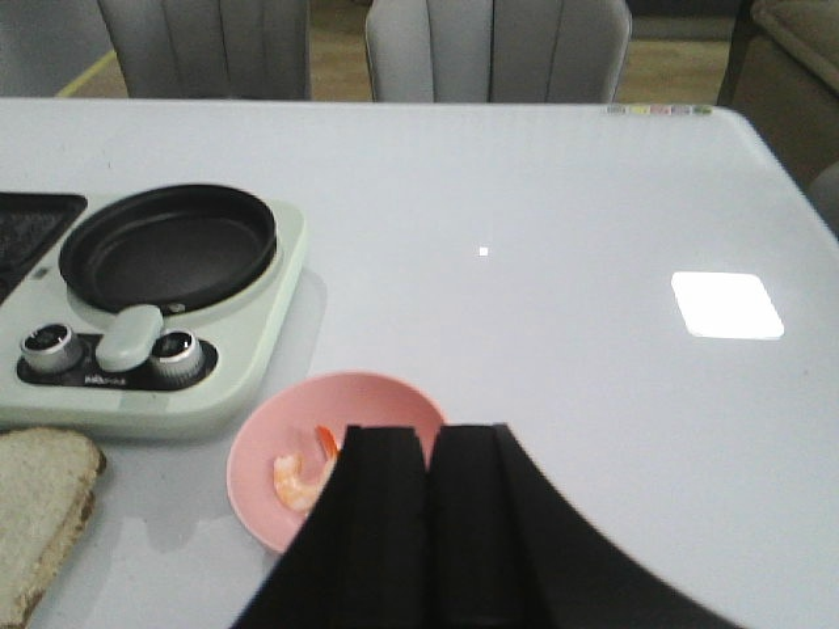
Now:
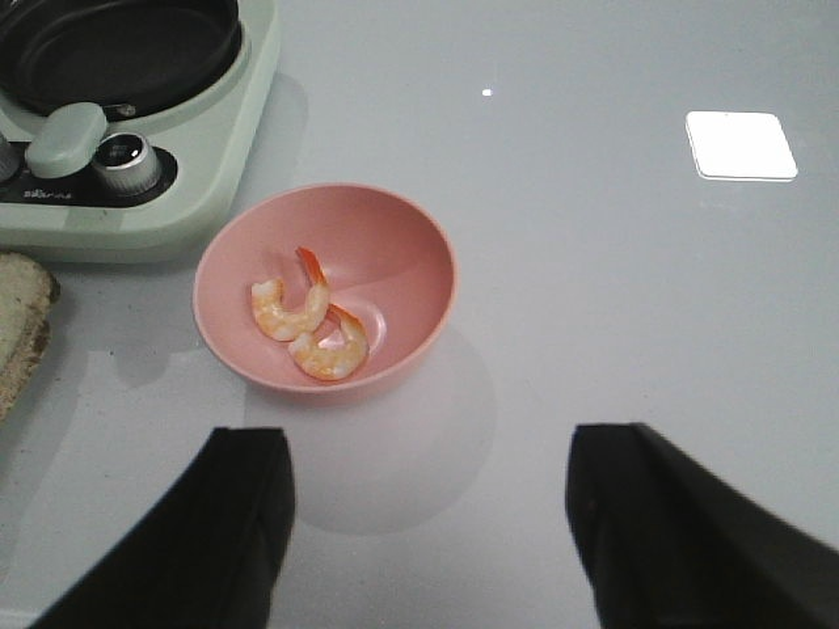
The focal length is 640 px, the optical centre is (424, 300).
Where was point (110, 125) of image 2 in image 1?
[164, 321]
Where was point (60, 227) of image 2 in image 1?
[115, 409]
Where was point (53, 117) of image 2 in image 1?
[120, 318]
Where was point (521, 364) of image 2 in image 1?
hidden
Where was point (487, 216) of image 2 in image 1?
[479, 395]
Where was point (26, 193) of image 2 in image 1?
[87, 379]
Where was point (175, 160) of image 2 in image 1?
[215, 350]
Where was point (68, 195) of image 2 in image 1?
[123, 381]
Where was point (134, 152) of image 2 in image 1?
[183, 345]
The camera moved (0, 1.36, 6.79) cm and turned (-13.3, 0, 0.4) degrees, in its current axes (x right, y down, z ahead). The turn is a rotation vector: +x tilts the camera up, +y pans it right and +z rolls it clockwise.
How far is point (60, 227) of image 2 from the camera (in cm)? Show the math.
In image 1: (115, 409)
Lens distortion: small
Corrected for the turn = (115, 409) rotated by (13.3, 0, -0.4) degrees = (119, 261)
Disparity in x = 119 - 60 = 59 px
Pixels from centre = 119 - 424 = -305 px
Depth = (focal length * move right - pixels from centre * move ahead) / disparity = (640 * 0 - (-305) * 6.79) / 59 = (0 - (-2070.95)) / 59 = 2070.95 / 59 = 35.1 cm
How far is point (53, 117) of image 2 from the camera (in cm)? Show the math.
In image 1: (120, 318)
Lens distortion: small
Corrected for the turn = (120, 318) rotated by (13.3, 0, -0.4) degrees = (113, 170)
Disparity in x = 113 - 53 = 60 px
Pixels from centre = 113 - 424 = -311 px
Depth = (focal length * move right - pixels from centre * move ahead) / disparity = (640 * 0 - (-311) * 6.79) / 60 = (0 - (-2111.69)) / 60 = 2111.69 / 60 = 35.2 cm
